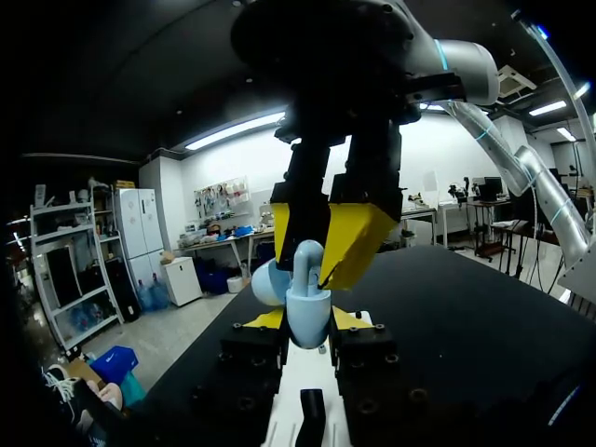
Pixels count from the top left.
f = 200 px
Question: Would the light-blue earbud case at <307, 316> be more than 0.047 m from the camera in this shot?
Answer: Yep.

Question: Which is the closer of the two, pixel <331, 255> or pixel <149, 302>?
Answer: Pixel <331, 255>.

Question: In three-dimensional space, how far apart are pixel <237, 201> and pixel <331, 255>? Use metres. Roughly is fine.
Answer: Roughly 3.4 m.

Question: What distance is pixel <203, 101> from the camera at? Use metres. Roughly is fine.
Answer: Roughly 2.4 m.

